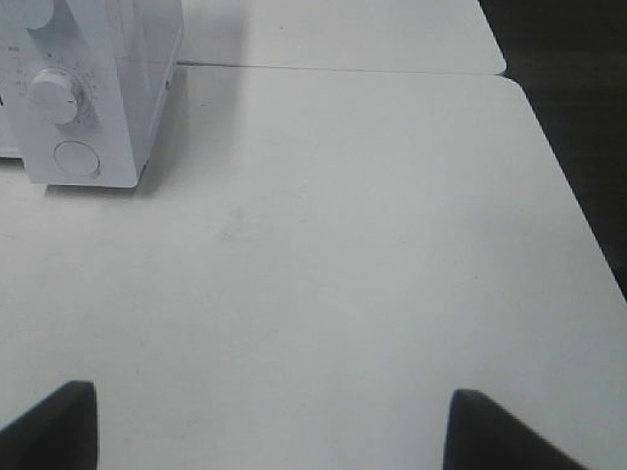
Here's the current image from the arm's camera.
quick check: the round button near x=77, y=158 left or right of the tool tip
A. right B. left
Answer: B
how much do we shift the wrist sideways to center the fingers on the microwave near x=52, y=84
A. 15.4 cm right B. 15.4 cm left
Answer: B
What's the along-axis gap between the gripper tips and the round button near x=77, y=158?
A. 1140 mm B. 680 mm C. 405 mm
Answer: C
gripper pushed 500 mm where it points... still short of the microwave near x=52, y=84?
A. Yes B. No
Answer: B
